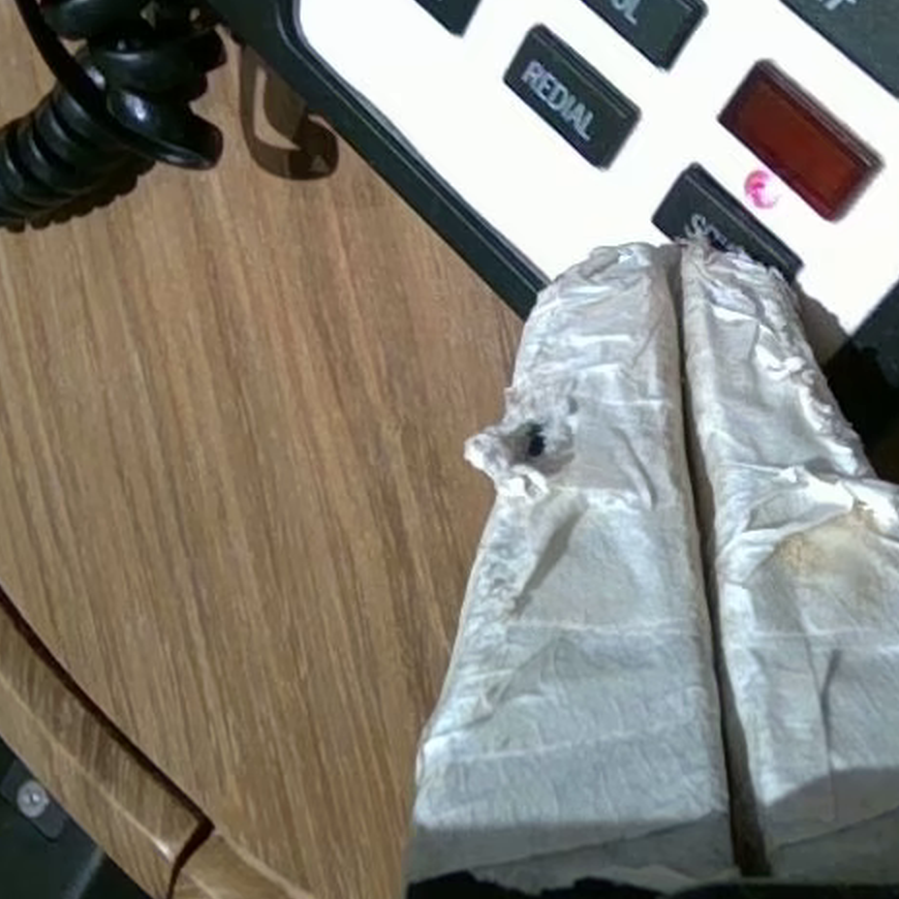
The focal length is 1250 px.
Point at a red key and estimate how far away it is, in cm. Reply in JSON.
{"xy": [799, 136], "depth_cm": 11.4}
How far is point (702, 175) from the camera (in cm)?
12.0
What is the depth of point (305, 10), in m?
0.141
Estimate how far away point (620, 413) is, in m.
0.098
